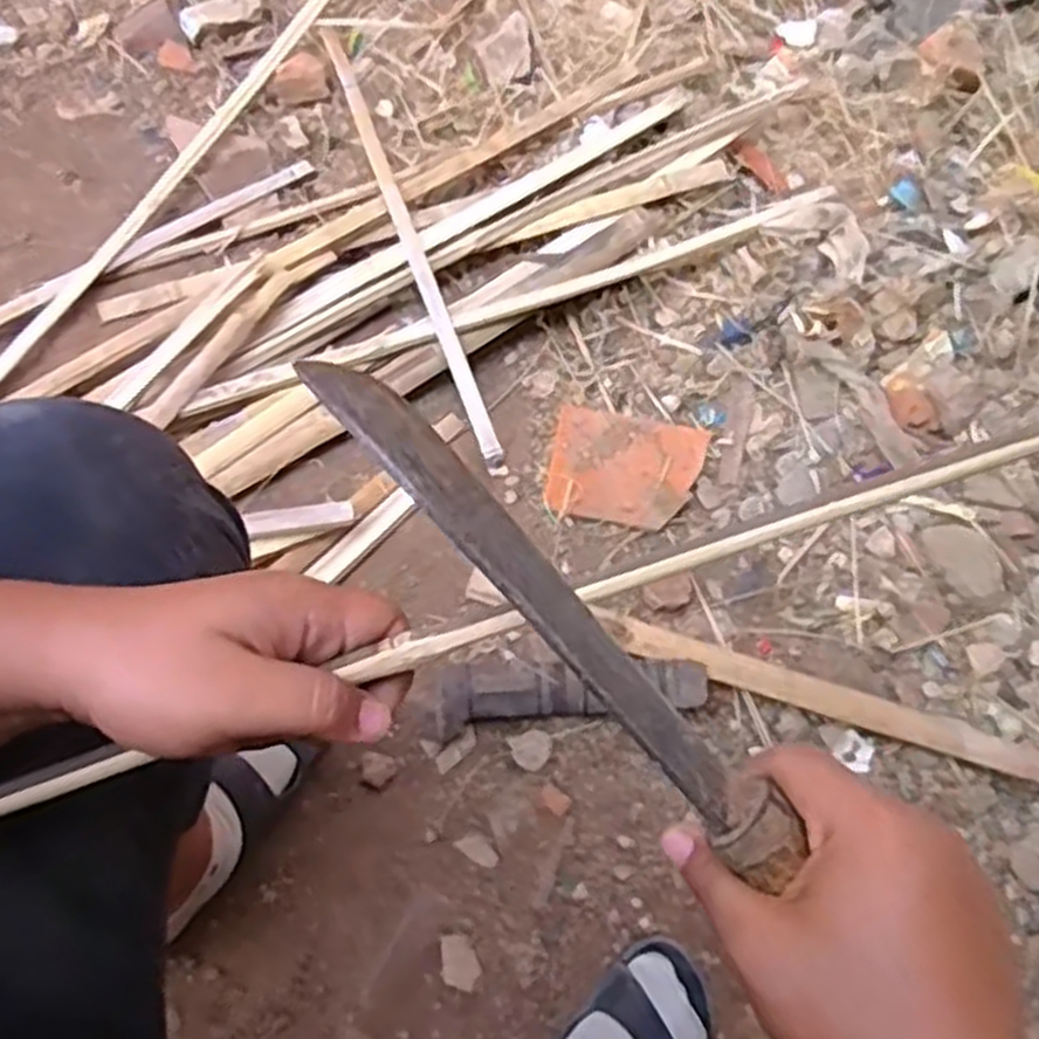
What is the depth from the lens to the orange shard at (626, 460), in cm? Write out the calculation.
Edges: (549, 449), (698, 478)
Actual size across the view ≈ 15.0 cm
Apparent size = √((698 - 549)² + (478 - 449)²) = 152 px
Focal length ≈ 940 px
Distance = focal length × actual size / apparent size = 940 × 15.0 / 152 = 92.8 cm
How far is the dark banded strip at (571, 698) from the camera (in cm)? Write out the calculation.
Edges: (433, 711), (705, 672)
Actual size across the view ≈ 24.1 cm
Apparent size = √((705 - 433)² + (711 - 672)²) = 275 px
Distance = focal length × actual size / apparent size = 940 × 24.1 / 275 = 82.4 cm
